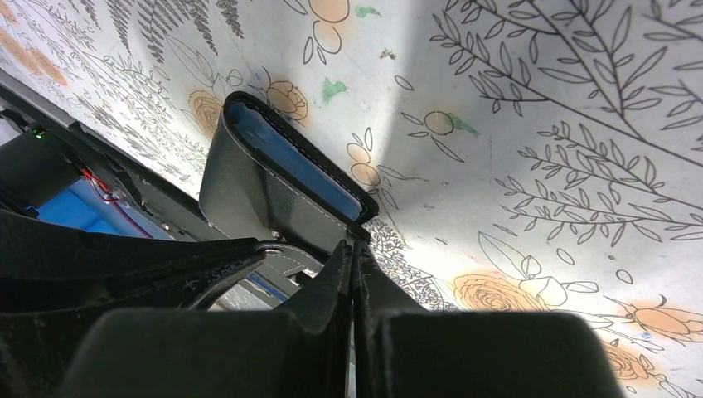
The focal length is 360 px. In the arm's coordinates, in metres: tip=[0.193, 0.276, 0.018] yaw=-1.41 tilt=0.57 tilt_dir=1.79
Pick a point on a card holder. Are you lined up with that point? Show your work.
Card holder: at (277, 191)
Where the gripper would land: (371, 222)
Error right in the image ≈ -0.033 m
Error up in the image ≈ 0.019 m
Image right, in the arm's axes = (cos(yaw), sin(yaw)) = (cos(-1.41), sin(-1.41)) = (0.160, -0.987)
Image up, in the arm's axes = (-sin(yaw), cos(yaw)) = (0.987, 0.160)
Move = error right × image right + error up × image up = -0.033 × (0.160, -0.987) + 0.019 × (0.987, 0.160) = (0.013, 0.036) m
Target = tip + move = (0.193, 0.276) + (0.013, 0.036) = (0.206, 0.312) m
Distance to move = √(0.013² + 0.036²) = 0.038 m
Lined up (within 0.02 m)? 0.038 ≥ 0.02, so no
